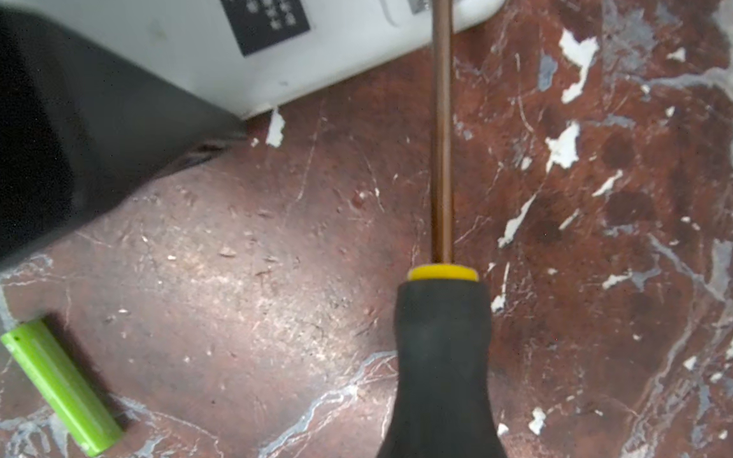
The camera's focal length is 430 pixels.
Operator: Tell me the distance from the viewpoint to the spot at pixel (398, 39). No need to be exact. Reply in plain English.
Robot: Depth: 11 centimeters.
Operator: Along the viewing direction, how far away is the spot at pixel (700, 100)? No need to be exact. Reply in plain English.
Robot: About 11 centimeters.
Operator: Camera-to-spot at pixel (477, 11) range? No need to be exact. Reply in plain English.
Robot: Close to 11 centimeters.
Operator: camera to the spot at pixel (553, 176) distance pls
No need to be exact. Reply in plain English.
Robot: Estimated at 12 centimeters.
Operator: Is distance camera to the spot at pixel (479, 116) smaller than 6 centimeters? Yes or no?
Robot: No.
